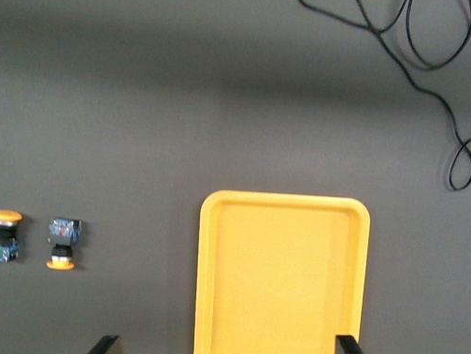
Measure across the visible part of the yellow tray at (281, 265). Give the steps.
Actual size ~ 26.6 cm
Edge pixels: (197, 291), (362, 301)
Size in pixels = sqrt((362 - 197)**2 + (301 - 291)**2) = 165 px
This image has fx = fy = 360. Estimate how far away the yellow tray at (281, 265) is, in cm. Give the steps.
Depth = focal length * actual size / size in pixels = 360 * 26.6 / 165 = 58.0 cm
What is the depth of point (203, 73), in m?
0.569
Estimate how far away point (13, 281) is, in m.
0.594
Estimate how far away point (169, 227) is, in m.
0.590
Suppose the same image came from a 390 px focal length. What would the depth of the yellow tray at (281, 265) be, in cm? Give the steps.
Depth = focal length * actual size / size in pixels = 390 * 26.6 / 165 = 62.9 cm
